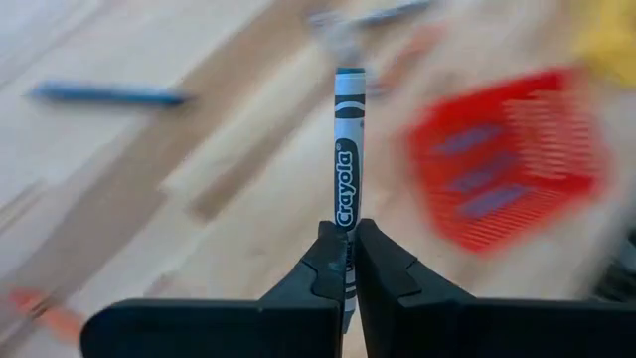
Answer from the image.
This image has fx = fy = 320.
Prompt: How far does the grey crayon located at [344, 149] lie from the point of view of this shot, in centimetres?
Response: 9.5 centimeters

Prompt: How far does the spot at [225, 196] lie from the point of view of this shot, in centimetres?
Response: 23.5 centimeters

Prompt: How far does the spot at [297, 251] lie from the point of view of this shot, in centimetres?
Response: 24.8 centimeters

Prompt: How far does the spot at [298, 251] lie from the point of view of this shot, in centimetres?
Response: 24.8 centimeters

